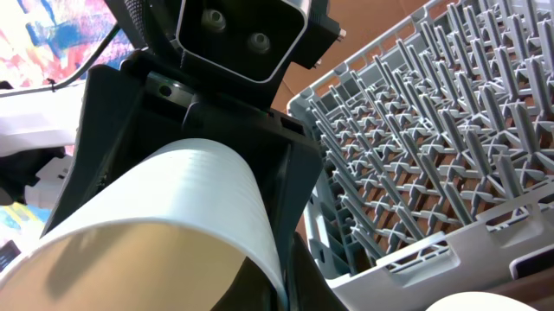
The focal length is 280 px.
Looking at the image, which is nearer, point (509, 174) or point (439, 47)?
point (509, 174)

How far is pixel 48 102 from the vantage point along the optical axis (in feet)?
0.783

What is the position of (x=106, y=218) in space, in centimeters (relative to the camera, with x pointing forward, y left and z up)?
(6.6, 4.0, -1.5)

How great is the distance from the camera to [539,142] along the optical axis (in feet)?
1.115

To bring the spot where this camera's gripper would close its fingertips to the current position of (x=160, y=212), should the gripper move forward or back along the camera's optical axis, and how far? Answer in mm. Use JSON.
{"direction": "back", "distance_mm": 26}

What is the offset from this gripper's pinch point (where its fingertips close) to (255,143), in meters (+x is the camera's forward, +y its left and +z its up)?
(0.040, 0.009, 0.040)

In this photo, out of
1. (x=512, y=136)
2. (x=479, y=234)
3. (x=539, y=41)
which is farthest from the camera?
(x=539, y=41)

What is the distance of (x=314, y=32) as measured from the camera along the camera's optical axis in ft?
0.333

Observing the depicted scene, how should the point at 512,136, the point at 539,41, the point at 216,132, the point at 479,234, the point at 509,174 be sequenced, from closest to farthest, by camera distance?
the point at 216,132 → the point at 479,234 → the point at 509,174 → the point at 512,136 → the point at 539,41

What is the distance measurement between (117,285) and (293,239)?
73 millimetres

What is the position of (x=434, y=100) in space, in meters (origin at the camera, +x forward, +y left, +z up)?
(0.500, -0.288, 0.096)

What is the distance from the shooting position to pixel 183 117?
12.6cm

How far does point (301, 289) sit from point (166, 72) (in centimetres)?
10.5

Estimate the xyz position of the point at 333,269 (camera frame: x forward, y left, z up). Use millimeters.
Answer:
(350, -74, -144)

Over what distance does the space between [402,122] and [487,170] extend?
18.7 centimetres

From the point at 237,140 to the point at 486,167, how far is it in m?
0.353

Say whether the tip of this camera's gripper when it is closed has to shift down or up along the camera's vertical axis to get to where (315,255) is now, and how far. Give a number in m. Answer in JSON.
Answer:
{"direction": "down", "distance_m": 0.088}

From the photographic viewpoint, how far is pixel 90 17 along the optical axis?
75.5 cm

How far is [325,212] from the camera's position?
1.485 ft

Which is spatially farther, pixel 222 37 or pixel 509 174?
pixel 509 174

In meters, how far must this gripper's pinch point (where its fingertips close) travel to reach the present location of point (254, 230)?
0.022

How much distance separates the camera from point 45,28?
77.1cm

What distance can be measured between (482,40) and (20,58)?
1152mm

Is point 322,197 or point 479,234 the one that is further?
point 322,197

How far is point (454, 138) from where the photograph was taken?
395mm

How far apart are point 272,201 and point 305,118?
0.557 m

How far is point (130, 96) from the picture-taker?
0.356 ft
